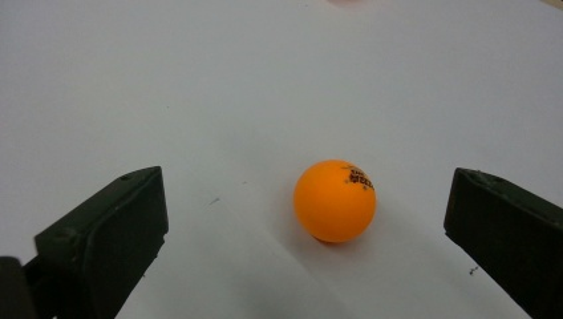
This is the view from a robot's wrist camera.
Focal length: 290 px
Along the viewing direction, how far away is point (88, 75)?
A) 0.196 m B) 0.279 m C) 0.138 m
A)
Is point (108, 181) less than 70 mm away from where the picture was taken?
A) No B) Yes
A)
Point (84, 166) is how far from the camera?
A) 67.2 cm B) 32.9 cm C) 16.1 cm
C)
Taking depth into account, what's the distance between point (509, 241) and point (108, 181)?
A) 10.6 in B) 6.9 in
B)
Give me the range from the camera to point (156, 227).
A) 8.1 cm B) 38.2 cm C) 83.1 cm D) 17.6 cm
A)
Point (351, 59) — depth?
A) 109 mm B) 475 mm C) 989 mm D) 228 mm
D)
